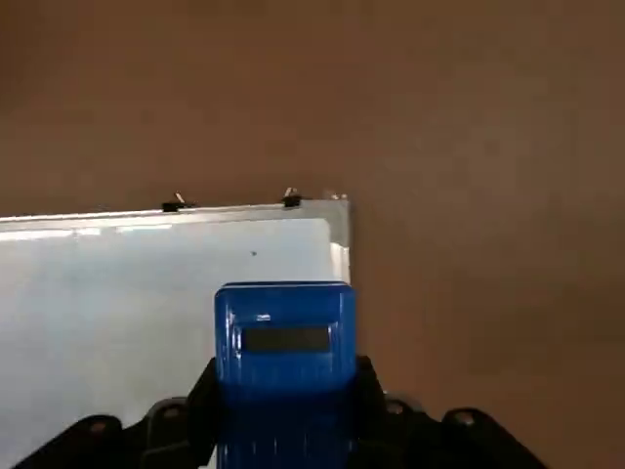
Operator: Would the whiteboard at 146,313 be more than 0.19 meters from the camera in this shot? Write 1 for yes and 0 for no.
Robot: 1
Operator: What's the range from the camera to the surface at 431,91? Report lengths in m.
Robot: 0.375 meters
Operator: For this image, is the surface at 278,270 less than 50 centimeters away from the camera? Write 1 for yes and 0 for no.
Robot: 1
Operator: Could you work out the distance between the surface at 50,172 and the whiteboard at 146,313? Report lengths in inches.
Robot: 6.8 inches
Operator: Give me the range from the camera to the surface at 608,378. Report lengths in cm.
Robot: 38.6 centimeters
